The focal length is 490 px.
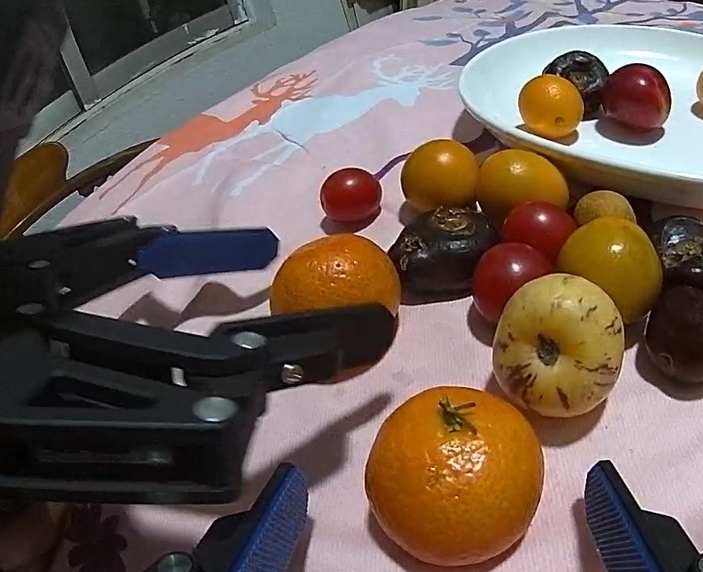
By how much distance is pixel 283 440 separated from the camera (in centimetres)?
15.9

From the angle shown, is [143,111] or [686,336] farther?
[143,111]

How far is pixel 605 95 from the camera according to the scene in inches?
9.00

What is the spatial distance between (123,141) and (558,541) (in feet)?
4.477

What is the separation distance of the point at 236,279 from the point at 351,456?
118 mm

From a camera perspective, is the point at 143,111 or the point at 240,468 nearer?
the point at 240,468

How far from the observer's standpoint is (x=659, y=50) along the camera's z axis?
299 mm

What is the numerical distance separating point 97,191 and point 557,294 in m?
0.407

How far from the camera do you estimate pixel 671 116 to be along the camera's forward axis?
0.795 ft

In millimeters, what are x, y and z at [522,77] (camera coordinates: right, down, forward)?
(114, -152, 308)

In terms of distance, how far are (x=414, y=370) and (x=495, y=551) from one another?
7.6cm

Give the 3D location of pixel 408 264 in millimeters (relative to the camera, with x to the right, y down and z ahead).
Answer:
(21, -8, 183)

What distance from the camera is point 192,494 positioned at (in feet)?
0.271

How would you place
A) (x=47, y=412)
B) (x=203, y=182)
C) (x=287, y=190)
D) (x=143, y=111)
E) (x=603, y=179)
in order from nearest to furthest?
(x=47, y=412), (x=603, y=179), (x=287, y=190), (x=203, y=182), (x=143, y=111)

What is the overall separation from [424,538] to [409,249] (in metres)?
0.112

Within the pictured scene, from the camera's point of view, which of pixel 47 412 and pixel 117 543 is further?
pixel 117 543

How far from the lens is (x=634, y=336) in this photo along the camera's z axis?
0.146m

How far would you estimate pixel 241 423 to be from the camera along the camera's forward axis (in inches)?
3.38

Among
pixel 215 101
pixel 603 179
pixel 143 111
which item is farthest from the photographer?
pixel 215 101

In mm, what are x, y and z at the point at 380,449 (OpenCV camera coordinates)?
(6, 39, 111)

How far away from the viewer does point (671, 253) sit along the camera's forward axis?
14.8 centimetres

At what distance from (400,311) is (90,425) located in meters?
0.131

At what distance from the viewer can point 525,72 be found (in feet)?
1.020
